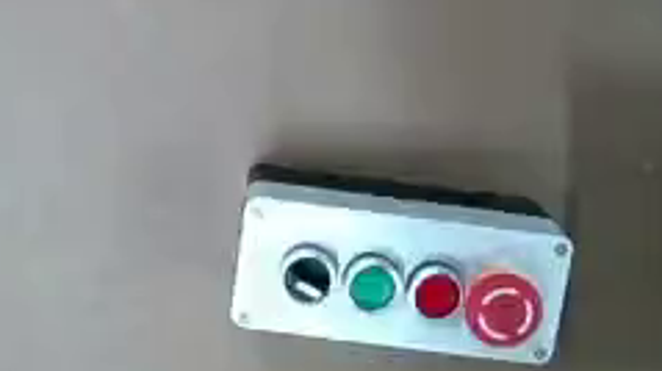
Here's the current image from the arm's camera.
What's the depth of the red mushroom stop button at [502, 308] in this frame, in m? 0.538m
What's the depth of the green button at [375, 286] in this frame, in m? 0.546m
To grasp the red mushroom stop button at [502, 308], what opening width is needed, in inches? 1.5in
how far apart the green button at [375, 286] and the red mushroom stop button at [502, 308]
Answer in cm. 6.4cm
